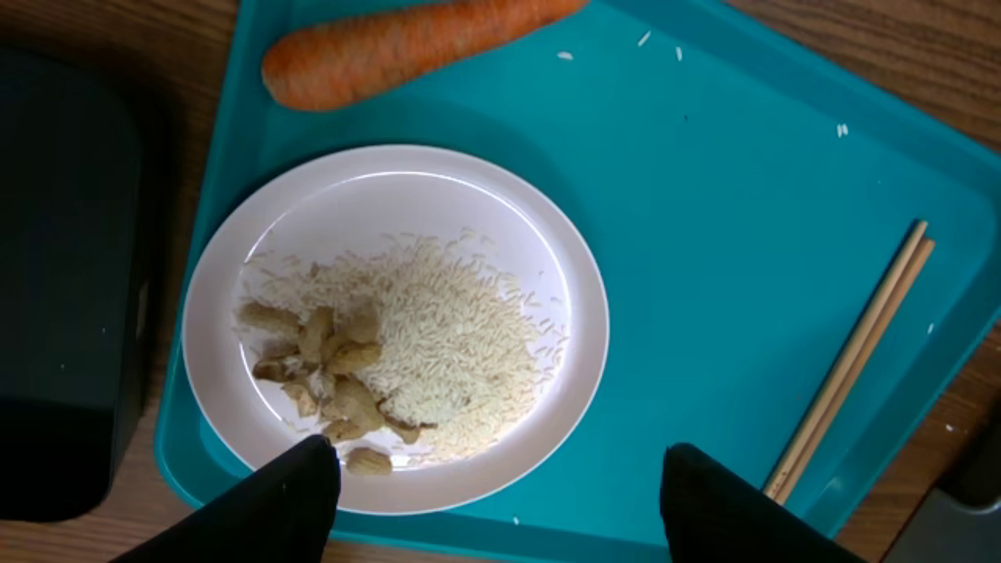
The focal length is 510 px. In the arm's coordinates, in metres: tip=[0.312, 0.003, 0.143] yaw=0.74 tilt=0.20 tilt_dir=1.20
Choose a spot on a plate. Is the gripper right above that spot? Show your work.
Plate: at (377, 196)
Where the gripper would land: (443, 244)
Offset right in the image ≈ -0.026 m
Offset up in the image ≈ 0.021 m
Image right, in the arm's axes = (cos(yaw), sin(yaw)) = (cos(0.74), sin(0.74)) = (0.738, 0.674)
Image up, in the arm's axes = (-sin(yaw), cos(yaw)) = (-0.674, 0.738)
Move = offset right × image right + offset up × image up = -0.026 × (0.738, 0.674) + 0.021 × (-0.674, 0.738) = (-0.033, -0.002) m
Target = tip + move = (0.312, 0.003) + (-0.033, -0.002) = (0.279, 0.001) m
Length of the move = √((-0.033)² + (-0.002)²) = 0.033 m
Lined up (within 0.02 m)? 0.033 ≥ 0.02, so no
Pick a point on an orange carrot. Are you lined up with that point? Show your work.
Orange carrot: at (335, 63)
Where the gripper would land: (443, 244)
Offset right in the image ≈ -0.036 m
Offset up in the image ≈ 0.073 m
Image right, in the arm's axes = (cos(yaw), sin(yaw)) = (cos(0.74), sin(0.74)) = (0.738, 0.674)
Image up, in the arm's axes = (-sin(yaw), cos(yaw)) = (-0.674, 0.738)
Move = offset right × image right + offset up × image up = -0.036 × (0.738, 0.674) + 0.073 × (-0.674, 0.738) = (-0.076, 0.030) m
Target = tip + move = (0.312, 0.003) + (-0.076, 0.030) = (0.236, 0.033) m
Length of the move = √((-0.076)² + 0.030²) = 0.082 m
Lined up (within 0.02 m)? 0.082 ≥ 0.02, so no
